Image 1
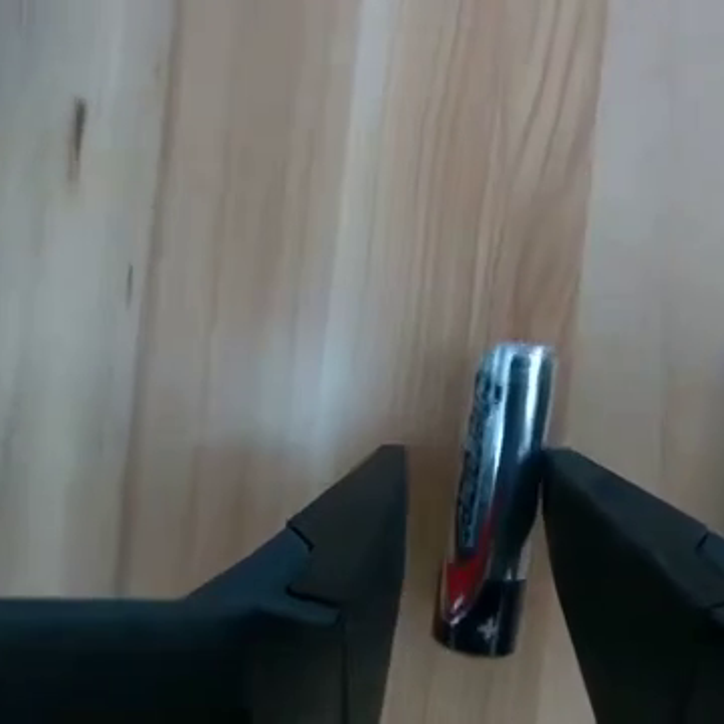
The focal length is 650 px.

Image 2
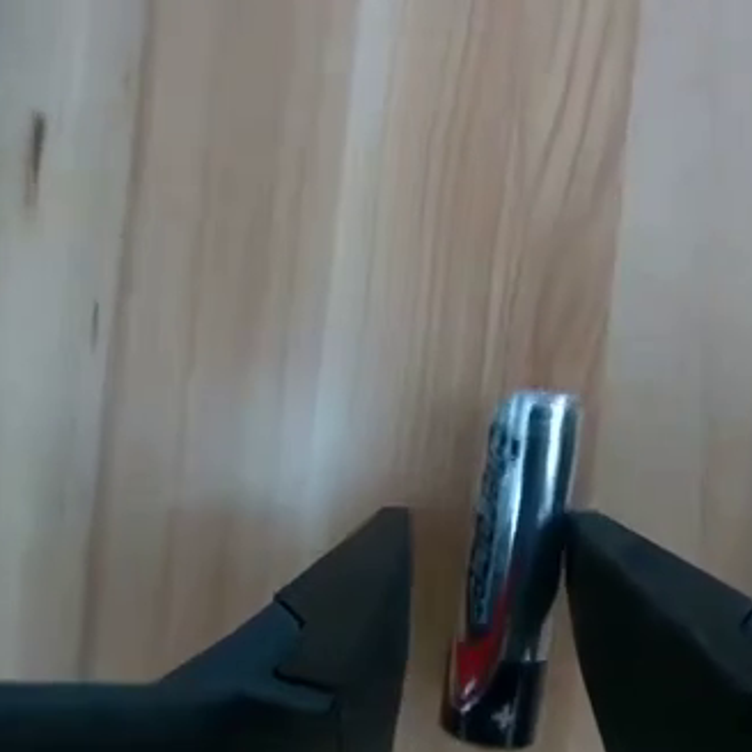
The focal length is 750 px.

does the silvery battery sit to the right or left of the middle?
right
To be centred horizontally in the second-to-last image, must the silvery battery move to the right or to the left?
left
